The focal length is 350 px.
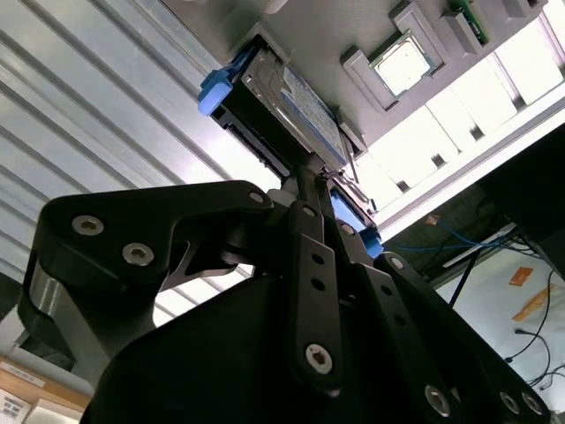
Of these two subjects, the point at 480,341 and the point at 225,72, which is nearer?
the point at 480,341

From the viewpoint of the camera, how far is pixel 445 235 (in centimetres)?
130.9

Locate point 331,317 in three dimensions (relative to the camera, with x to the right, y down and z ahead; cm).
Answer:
(1.1, 2.3, 7.5)

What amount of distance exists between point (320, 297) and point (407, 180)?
288 mm

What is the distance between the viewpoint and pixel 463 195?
4.043 ft

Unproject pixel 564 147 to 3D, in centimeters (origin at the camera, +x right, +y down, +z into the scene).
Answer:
(87.0, -19.3, 106.2)

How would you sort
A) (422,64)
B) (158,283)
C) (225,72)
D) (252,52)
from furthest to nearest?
(422,64), (252,52), (225,72), (158,283)

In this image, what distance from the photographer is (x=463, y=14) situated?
23.8 centimetres

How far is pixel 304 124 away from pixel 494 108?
8.39 inches

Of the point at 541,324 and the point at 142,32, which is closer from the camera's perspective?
the point at 142,32

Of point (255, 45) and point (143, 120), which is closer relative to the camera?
point (255, 45)

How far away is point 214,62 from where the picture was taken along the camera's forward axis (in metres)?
0.288

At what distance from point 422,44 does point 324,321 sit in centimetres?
25.8

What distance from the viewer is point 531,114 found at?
0.987 ft

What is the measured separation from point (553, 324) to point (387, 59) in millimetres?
1565

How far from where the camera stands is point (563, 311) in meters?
1.308

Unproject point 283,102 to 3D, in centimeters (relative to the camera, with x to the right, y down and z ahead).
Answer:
(0.1, -5.4, 17.7)

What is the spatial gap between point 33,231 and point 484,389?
0.437 metres

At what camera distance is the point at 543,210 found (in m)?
0.960

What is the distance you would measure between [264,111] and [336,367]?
0.387ft

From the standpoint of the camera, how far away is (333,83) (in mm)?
285

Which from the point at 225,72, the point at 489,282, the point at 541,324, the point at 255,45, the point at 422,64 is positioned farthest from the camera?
the point at 541,324

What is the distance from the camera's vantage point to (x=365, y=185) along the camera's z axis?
0.342m
